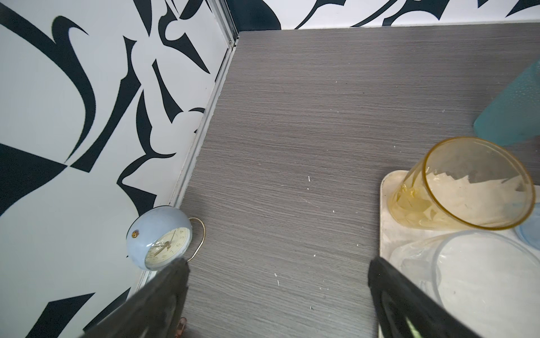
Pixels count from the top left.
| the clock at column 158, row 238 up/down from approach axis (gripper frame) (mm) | 120 down |
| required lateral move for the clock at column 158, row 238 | left |
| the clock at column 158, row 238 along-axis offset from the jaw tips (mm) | 129 |
